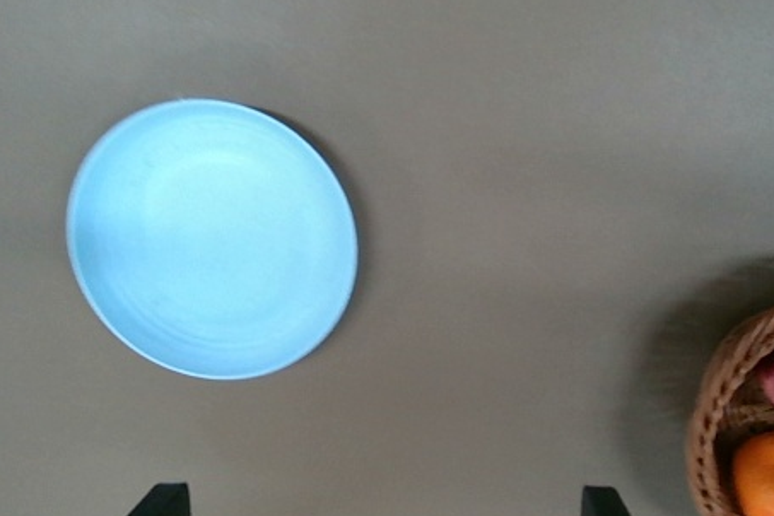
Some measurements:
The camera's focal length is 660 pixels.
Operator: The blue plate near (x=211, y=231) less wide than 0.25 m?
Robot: Yes.
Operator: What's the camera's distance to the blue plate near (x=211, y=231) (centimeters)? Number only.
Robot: 47.5
